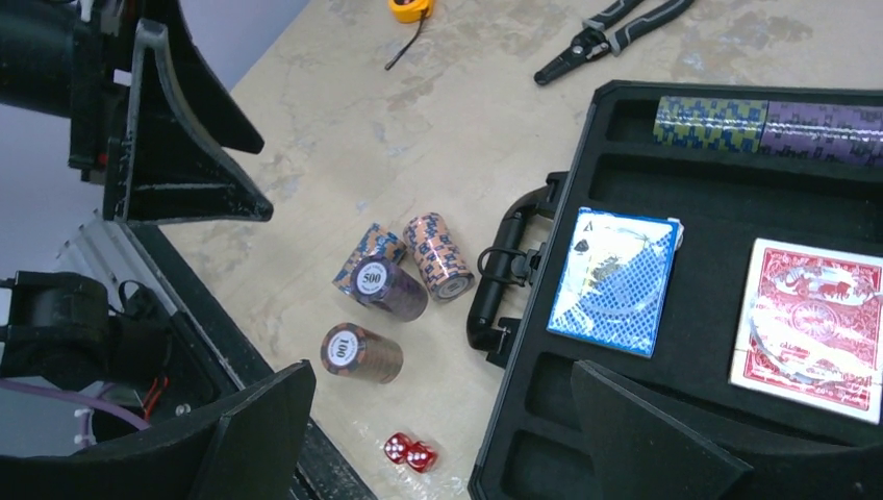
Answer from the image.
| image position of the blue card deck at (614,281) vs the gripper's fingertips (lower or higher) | higher |
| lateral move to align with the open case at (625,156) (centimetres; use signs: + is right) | 13.6 |
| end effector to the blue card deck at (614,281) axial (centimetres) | 11.6 |
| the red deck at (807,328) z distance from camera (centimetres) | 24.4 |
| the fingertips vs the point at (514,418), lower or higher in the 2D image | higher |
